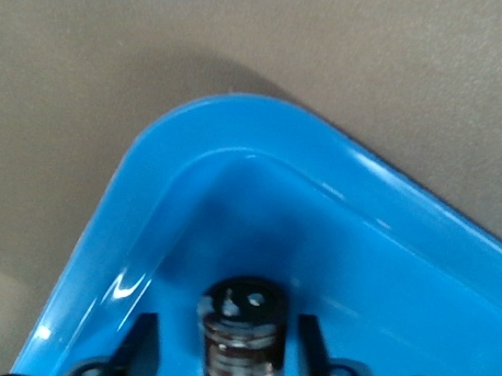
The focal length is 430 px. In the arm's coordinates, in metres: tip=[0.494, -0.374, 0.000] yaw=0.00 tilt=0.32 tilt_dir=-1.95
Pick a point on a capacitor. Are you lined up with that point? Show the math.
Capacitor: pixel (243, 310)
Where the gripper would land: (226, 350)
Offset right in the image ~ 0.010 m
Offset up in the image ~ 0.032 m
Image right, in the arm's axes = (cos(yaw), sin(yaw)) = (cos(0.00), sin(0.00)) = (1.000, 0.000)
Image up, in the arm's axes = (-sin(yaw), cos(yaw)) = (0.000, 1.000)
Move = offset right * image right + offset up * image up = 0.010 * (1.000, 0.000) + 0.032 * (0.000, 1.000) = (0.010, 0.032) m
Target = tip + move = (0.494, -0.374) + (0.010, 0.032) = (0.504, -0.342) m
Distance to move = sqrt(0.010**2 + 0.032**2) = 0.034 m
Lined up (within 0.02 m)? 0.034 >= 0.02, so no
